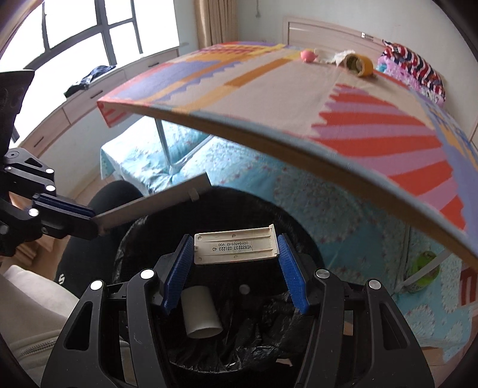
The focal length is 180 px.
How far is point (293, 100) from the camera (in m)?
0.161
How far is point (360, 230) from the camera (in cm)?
33.2
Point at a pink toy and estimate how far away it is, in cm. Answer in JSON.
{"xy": [308, 55], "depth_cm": 25.6}
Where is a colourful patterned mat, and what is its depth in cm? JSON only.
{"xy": [298, 98], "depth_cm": 16.3}
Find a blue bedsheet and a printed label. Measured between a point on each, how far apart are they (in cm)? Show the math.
Blue bedsheet: pixel (268, 185), depth ≈ 42.0 cm
Printed label: pixel (234, 248), depth ≈ 12.4 cm
Gap in the image plane ≈ 9.4 cm
Depth gap = 42.0 - 12.4 = 29.6 cm
Distance = √(gap in the image plane² + depth gap²) = √(9.4² + 29.6²) = 31.1 cm
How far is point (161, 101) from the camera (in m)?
0.185
